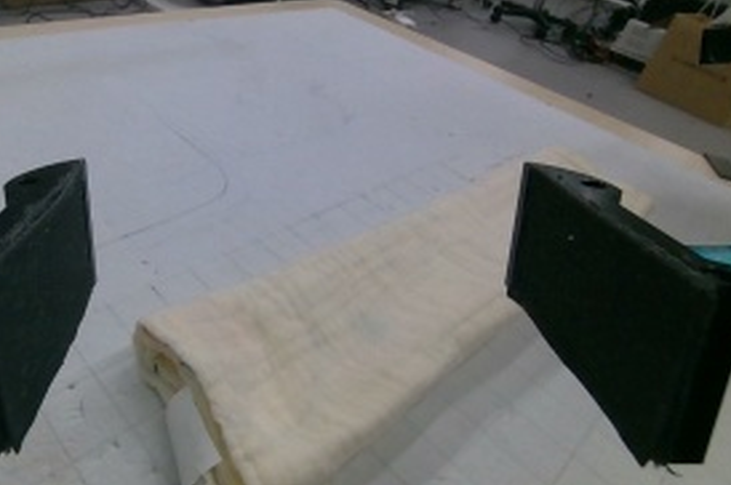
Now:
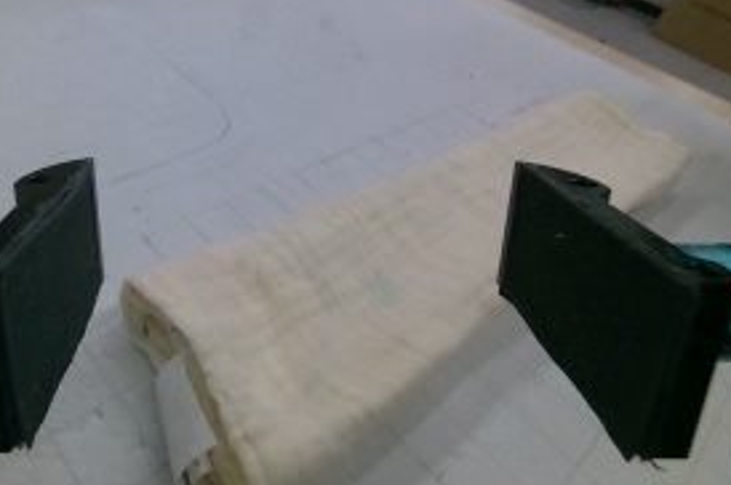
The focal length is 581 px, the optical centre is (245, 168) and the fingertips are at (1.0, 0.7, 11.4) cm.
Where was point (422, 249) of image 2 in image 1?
[403, 292]
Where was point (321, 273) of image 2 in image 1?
[312, 315]
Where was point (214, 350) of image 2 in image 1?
[217, 381]
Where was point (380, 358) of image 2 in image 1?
[365, 389]
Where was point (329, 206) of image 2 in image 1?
[318, 255]
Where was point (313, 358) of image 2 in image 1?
[306, 390]
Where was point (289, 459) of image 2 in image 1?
[285, 476]
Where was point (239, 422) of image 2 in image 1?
[240, 443]
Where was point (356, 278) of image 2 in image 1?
[343, 319]
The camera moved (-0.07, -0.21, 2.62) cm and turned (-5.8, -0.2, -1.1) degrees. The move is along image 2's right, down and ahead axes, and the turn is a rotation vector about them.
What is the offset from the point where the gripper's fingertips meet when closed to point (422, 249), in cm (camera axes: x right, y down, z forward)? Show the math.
Same point in image 1: (403, 292)
Lens distortion: small
Corrected for the turn = (403, 292) rotated by (5.8, 0.2, 1.1) degrees = (401, 235)
Disparity in x = 401 - 422 = -21 px
Pixels from centre = 401 - 245 = 156 px
Depth = (focal length · move right - pixels from centre · move ahead) / disparity = (581 · (-0.07) - 156 · 2.62) / (-21) = (-40.67 - 408.72) / (-21) = -449.39 / (-21) = 21.4 cm
Right of the camera = (x - centre x) · depth / focal length = (422 - 245) · 21.4 / 581 = 6.5 cm
Down from the camera = (y - centre y) · depth / focal length = (249 - 168) · 21.4 / 581 = 3.0 cm
From the fingertips = (right, down, depth) - fingertips = (6.5, 3.0, 21.4) - (1.0, 0.7, 11.4) = (5.5, 2.3, 10.0) cm
Would closing now pinch that exact spot? no
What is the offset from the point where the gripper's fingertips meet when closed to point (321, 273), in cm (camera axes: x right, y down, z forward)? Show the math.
Same point in image 1: (312, 315)
Lens distortion: small
Corrected for the turn = (312, 315) rotated by (5.8, 0.2, 1.1) degrees = (310, 255)
Disparity in y = 255 - 273 = -18 px
Pixels from centre = 255 - 168 = 87 px
Depth = (focal length · move down - pixels from centre · move ahead) / disparity = (581 · (-0.21) - 87 · 2.62) / (-18) = (-122.01 - 227.94) / (-18) = -349.95 / (-18) = 19.4 cm
Right of the camera = (x - centre x) · depth / focal length = (321 - 245) · 19.4 / 581 = 2.5 cm
Down from the camera = (y - centre y) · depth / focal length = (273 - 168) · 19.4 / 581 = 3.5 cm
From the fingertips = (right, down, depth) - fingertips = (2.5, 3.5, 19.4) - (1.0, 0.7, 11.4) = (1.5, 2.8, 8.0) cm
Would closing now pinch that exact spot? no
